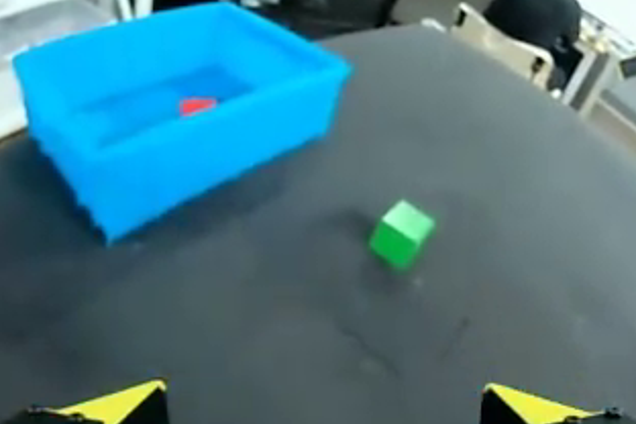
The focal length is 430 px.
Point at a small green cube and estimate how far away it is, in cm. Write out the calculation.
Position in the image: (402, 231)
Edges: (385, 259), (417, 209)
Size in the image = √((417 − 385)² + (259 − 209)²) = 59 px
True size ≈ 4.1 cm
Distance = focal length × true size / size in the image = 430 × 4.1 / 59 = 29.9 cm
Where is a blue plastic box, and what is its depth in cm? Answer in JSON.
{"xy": [104, 90], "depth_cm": 33.4}
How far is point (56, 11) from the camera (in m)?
1.211
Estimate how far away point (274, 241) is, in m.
0.285
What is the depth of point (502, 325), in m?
0.284
